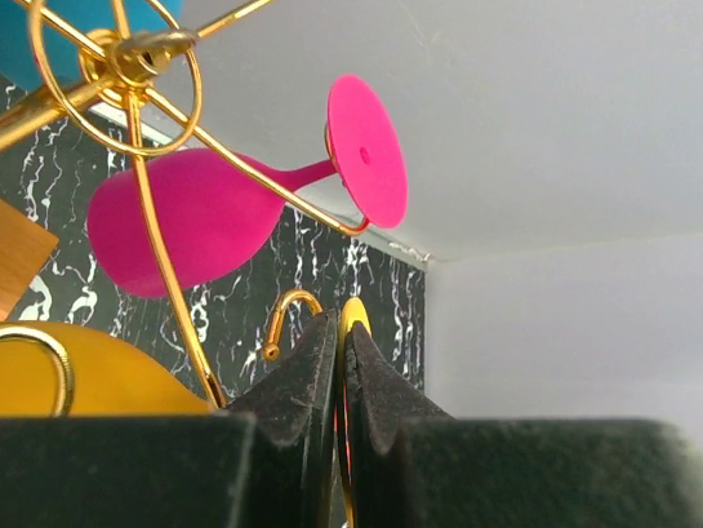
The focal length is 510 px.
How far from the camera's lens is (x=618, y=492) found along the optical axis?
31mm

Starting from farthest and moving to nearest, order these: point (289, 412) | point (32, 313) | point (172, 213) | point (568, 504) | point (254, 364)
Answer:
point (254, 364)
point (32, 313)
point (172, 213)
point (289, 412)
point (568, 504)

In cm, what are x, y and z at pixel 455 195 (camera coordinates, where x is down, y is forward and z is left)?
(-10.1, 75.1, -15.5)

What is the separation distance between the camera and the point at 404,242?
95.4 centimetres

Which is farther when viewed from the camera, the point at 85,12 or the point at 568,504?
the point at 85,12

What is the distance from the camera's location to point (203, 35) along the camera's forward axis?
0.592ft

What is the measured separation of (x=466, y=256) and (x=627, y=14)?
647mm

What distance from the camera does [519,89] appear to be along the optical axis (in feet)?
1.650

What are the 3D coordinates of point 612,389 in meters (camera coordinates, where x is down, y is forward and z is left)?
(0.204, 0.824, -0.426)

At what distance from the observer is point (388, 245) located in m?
0.909

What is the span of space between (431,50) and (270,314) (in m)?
0.362

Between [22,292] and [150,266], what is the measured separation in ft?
0.611

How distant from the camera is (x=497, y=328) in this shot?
0.957 metres

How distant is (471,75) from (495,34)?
56 mm

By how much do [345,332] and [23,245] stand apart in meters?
0.370

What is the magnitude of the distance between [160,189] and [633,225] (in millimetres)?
793

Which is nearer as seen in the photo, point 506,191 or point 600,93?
point 600,93

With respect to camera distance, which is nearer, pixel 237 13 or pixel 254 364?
pixel 237 13

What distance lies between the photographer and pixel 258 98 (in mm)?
514

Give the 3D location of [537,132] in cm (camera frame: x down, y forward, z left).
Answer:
(-15.1, 57.8, -21.3)

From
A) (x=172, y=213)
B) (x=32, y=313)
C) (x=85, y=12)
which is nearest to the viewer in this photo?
(x=85, y=12)

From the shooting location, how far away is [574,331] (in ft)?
2.891

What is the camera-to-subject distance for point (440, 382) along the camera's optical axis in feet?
3.229
